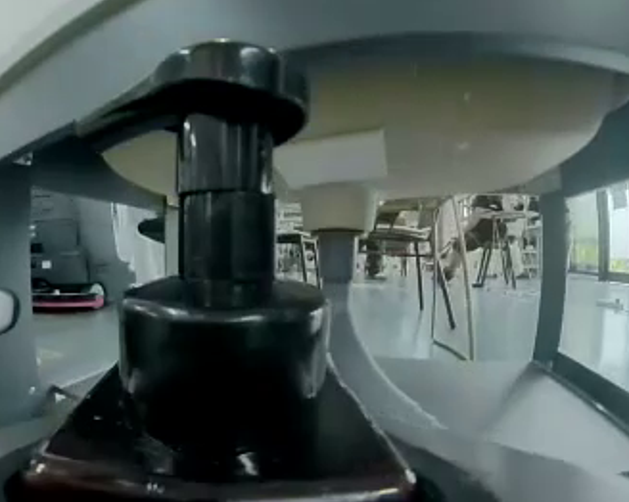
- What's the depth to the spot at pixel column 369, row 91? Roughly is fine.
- 6 in.
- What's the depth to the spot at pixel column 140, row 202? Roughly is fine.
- 16 in.
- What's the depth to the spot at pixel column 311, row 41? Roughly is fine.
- 4 in.
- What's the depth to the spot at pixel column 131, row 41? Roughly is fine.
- 5 in.
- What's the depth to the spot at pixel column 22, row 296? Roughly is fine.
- 8 in.
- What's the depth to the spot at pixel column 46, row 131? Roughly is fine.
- 5 in.
